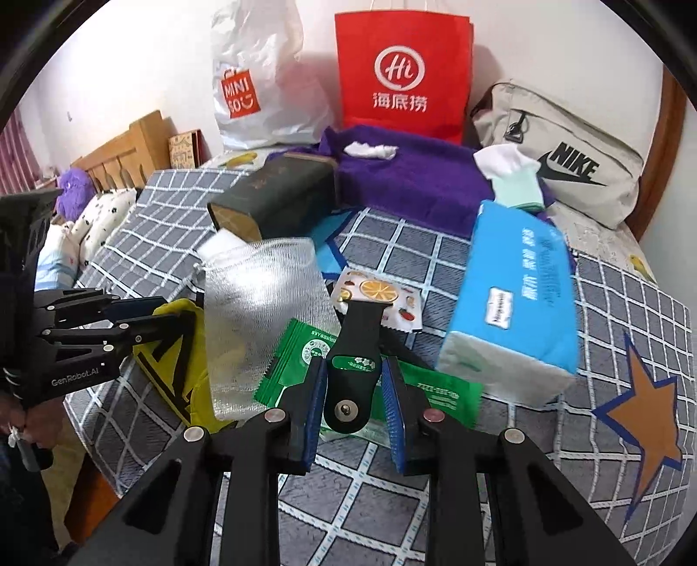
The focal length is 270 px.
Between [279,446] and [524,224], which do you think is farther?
[524,224]

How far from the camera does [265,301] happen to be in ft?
0.50

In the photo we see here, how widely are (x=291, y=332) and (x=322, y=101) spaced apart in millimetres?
468

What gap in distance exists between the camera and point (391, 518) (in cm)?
11.5

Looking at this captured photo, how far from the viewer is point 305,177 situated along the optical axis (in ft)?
0.78

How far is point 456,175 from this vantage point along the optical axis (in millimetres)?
354

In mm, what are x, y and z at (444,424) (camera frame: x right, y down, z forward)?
(28, 40, 73)

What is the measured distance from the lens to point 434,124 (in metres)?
0.38

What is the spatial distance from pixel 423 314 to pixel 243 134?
1.626 ft

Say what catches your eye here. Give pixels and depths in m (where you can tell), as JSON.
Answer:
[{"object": "black rubbery watch strap", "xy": [354, 348], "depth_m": 0.130}, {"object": "checked bed cover", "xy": [533, 432]}]

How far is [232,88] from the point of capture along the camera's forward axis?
1.115 feet

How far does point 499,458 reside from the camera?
0.06 meters

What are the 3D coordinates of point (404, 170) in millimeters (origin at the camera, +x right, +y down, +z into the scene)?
(74, -187, 361)

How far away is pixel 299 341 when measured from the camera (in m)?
0.15

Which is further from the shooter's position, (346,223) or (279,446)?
(346,223)

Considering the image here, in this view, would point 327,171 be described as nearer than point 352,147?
Yes

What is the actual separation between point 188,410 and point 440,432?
0.551ft

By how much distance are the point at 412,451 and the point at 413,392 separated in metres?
0.03
